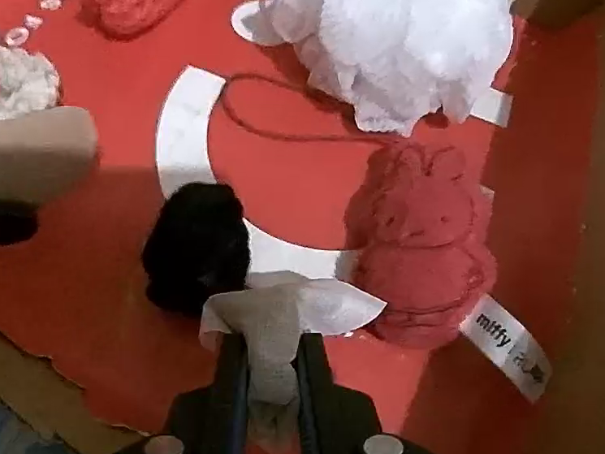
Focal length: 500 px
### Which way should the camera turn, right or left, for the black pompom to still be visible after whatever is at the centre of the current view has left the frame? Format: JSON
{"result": "left"}

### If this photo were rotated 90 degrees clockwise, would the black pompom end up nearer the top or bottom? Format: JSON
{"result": "top"}

